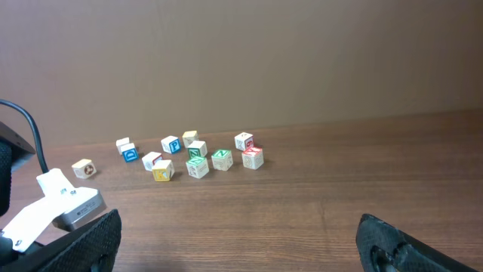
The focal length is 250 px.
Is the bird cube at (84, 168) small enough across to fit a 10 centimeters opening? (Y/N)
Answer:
Y
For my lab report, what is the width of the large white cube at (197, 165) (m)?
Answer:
Approximately 0.038 meters.
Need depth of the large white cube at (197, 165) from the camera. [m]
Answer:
Roughly 0.458 meters from the viewpoint.
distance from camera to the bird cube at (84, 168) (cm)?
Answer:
Maybe 52.0 centimeters.
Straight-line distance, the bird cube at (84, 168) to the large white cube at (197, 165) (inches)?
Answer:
10.3 inches or so.
